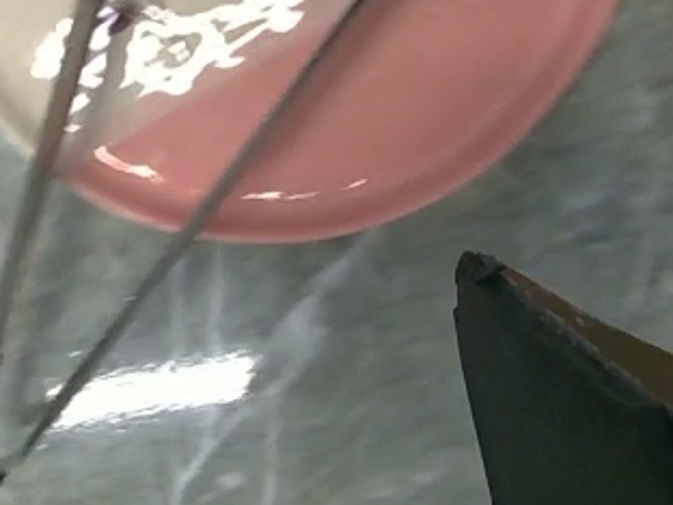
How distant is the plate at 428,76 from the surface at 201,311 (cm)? Somewhere around 10.0cm.
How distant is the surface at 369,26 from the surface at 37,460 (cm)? Somewhere around 17.4cm.
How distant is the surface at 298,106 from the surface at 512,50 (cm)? Somewhere around 6.3cm.
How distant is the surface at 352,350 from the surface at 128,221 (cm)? Somewhere around 8.0cm.
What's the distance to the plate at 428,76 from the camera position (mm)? Its depth is about 243mm.
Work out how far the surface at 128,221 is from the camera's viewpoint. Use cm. About 25.9cm.
